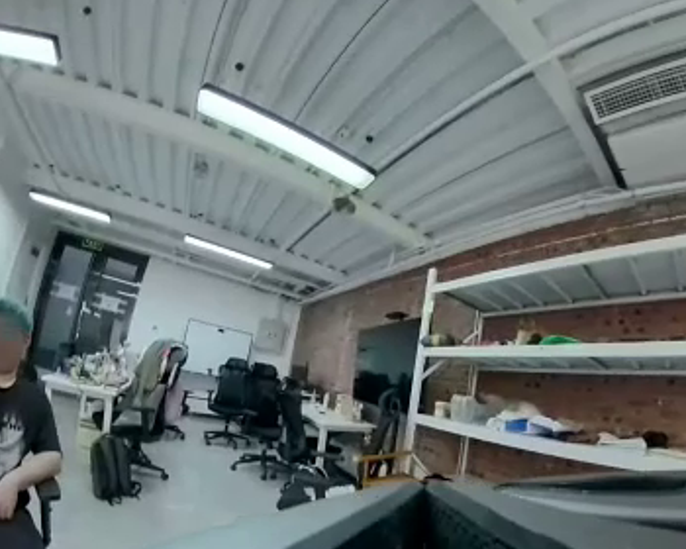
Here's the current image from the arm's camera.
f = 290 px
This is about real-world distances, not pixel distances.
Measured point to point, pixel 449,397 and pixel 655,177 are 7.0 feet apart.
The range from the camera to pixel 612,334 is 4.0 feet.
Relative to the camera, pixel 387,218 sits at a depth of 10.1 feet.
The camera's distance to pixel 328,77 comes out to 6.0 feet.
